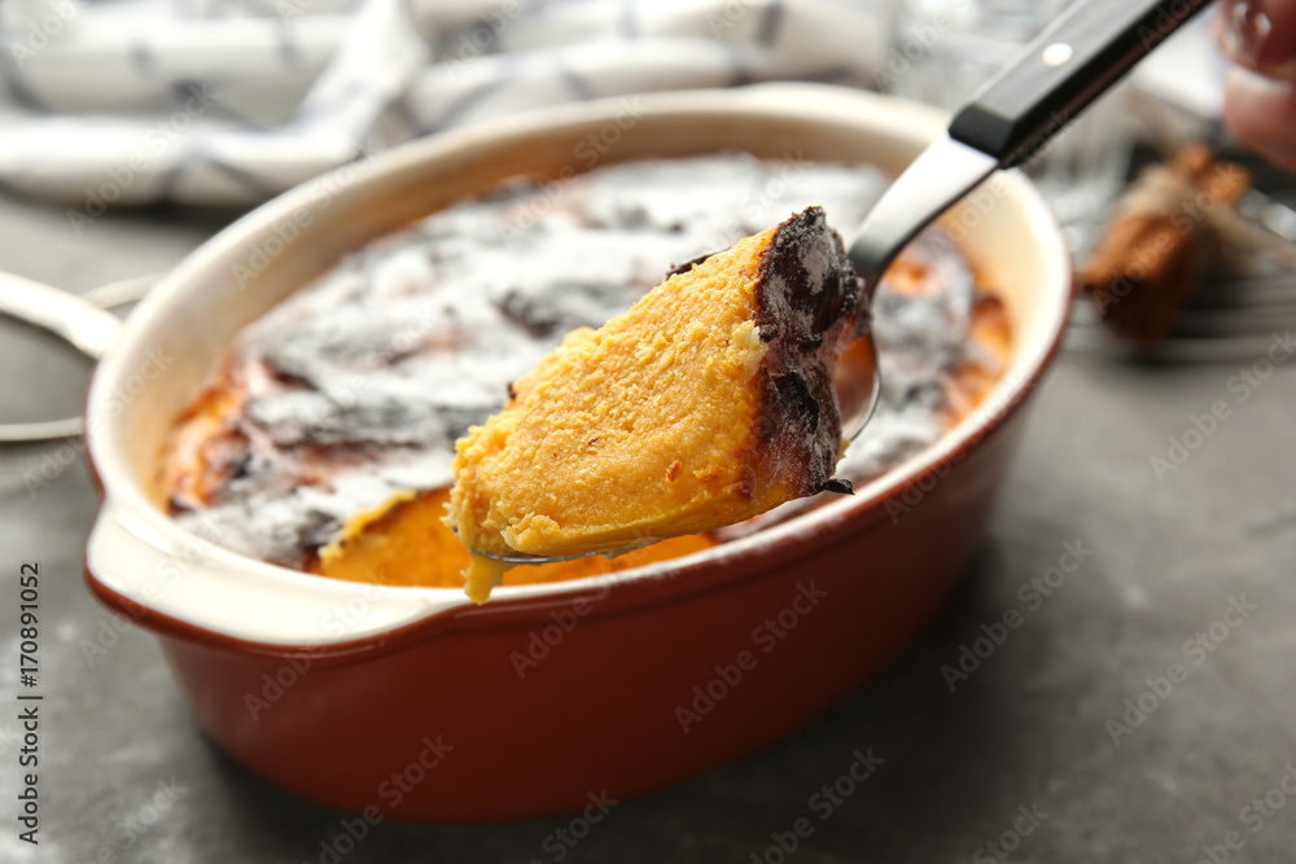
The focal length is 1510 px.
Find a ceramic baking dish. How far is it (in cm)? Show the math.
Position in the image: (576, 637)
Edges: (109, 606), (1042, 365)
Size in pixels = √((1042 − 109)² + (606 − 365)²) = 964 px
True size ≈ 18.5 cm
Depth = focal length × true size / size in pixels = 1510 × 18.5 / 964 = 29.0 cm
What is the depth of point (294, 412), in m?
0.332
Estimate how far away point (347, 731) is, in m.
0.283
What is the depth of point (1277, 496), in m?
0.362
